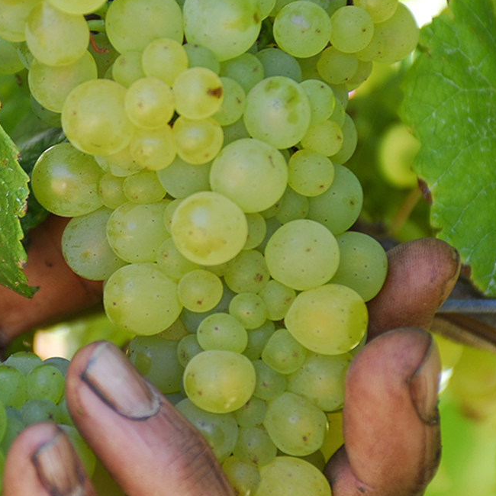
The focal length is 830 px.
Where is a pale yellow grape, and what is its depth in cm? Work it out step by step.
Pixel: (328, 320)
Edges: (283, 320), (368, 319)
Span in pixels = √((368 − 283)² + (320 − 319)²) = 85 px
True span ≈ 1.6 cm
Distance from the camera = focal length × true span / span in pixels = 830 × 1.6 / 85 = 15.6 cm
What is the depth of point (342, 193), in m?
0.17
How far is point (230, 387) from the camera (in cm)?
14.6
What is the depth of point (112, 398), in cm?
13.7
